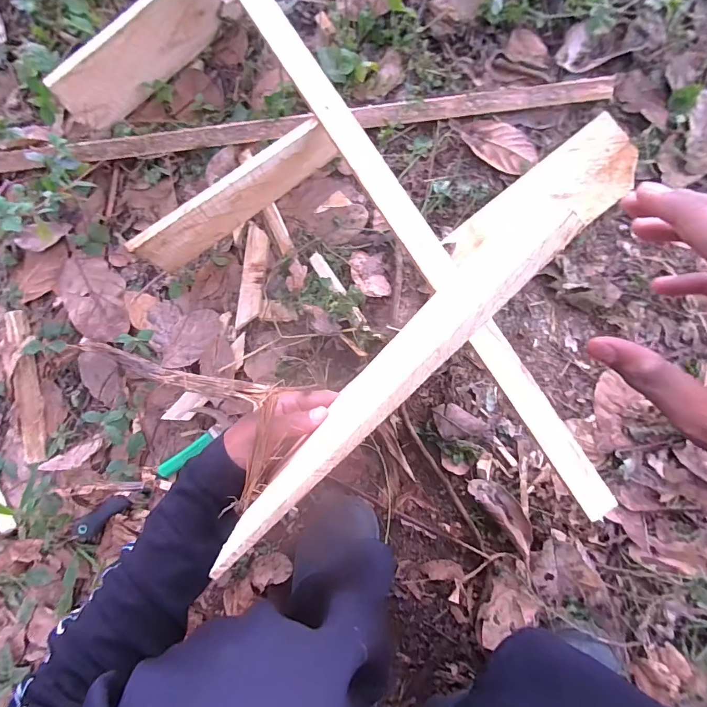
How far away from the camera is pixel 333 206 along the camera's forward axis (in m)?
0.583

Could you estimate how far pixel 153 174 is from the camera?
0.594m

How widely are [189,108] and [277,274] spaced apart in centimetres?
31.6

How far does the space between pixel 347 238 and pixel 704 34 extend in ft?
1.860

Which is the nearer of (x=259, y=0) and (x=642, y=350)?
(x=642, y=350)

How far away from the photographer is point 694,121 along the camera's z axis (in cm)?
56.3

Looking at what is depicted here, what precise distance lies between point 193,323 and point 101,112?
0.354 m

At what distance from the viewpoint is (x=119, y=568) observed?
33.6 centimetres

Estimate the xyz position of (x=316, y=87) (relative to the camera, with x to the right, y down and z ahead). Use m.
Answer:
(-0.046, -0.324, 0.471)

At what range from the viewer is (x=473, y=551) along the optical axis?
21.66 inches

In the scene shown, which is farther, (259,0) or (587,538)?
(587,538)

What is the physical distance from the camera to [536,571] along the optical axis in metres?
0.543

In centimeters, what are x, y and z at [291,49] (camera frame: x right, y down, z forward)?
(-7.8, -37.6, 47.3)

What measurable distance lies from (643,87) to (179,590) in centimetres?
84.5

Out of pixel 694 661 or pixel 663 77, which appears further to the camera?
pixel 663 77

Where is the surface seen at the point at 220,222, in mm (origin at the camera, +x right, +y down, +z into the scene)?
(-186, -184, 541)

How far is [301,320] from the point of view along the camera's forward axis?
0.562m

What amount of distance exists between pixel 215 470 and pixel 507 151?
0.562 meters

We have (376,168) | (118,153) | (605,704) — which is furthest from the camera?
(118,153)

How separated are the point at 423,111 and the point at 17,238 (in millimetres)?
642

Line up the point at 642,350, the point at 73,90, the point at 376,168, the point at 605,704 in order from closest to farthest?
the point at 642,350 < the point at 605,704 < the point at 376,168 < the point at 73,90

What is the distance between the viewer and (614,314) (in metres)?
0.575

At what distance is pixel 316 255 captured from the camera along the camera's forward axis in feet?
1.867
